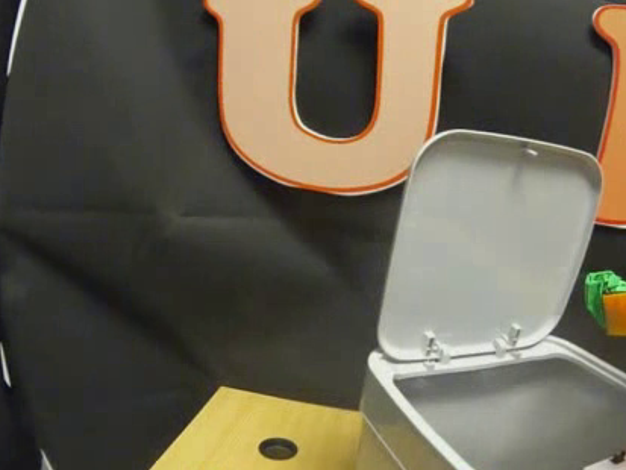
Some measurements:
closest between point (40,191) and point (532,228):
point (532,228)
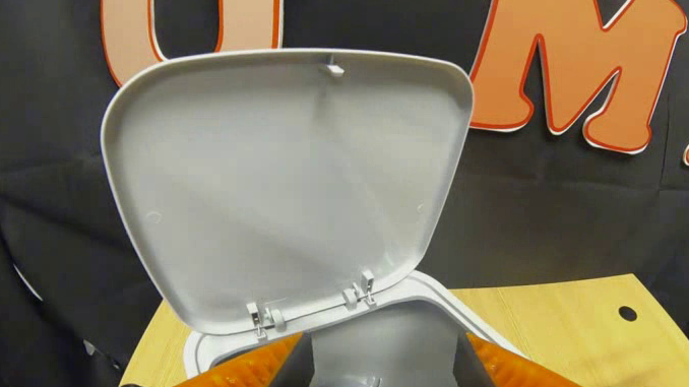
closest between point (521,297) and point (391,58):
point (391,58)
